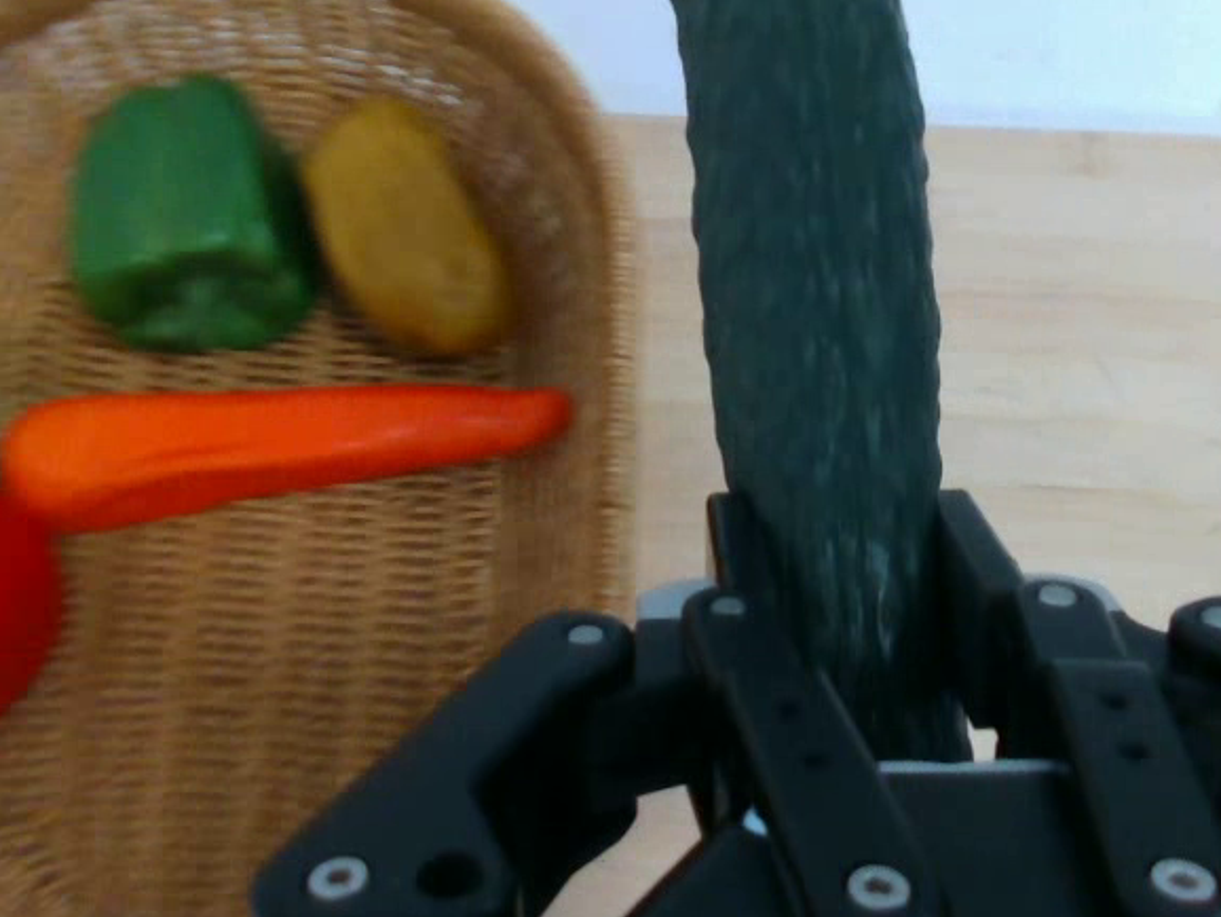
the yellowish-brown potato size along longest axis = 0.087 m
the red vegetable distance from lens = 0.375 m
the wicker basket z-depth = 0.401 m
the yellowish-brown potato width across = 0.049 m
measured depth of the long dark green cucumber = 0.173 m
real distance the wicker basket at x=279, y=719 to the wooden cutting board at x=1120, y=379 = 0.306 m
